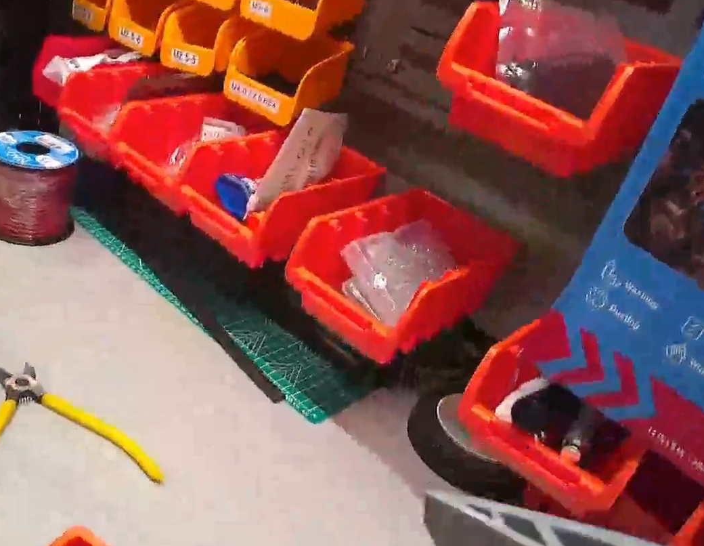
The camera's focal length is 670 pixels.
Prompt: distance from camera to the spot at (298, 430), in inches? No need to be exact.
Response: Depth: 20 in.

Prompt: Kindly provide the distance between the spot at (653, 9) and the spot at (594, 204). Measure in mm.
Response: About 146 mm apart.

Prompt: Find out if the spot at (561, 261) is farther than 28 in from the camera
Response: Nope

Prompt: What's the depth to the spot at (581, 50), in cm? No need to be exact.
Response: Somewhere near 44 cm.

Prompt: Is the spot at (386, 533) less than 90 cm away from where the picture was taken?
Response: Yep

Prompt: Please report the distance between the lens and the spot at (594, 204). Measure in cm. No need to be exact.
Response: Roughly 54 cm.

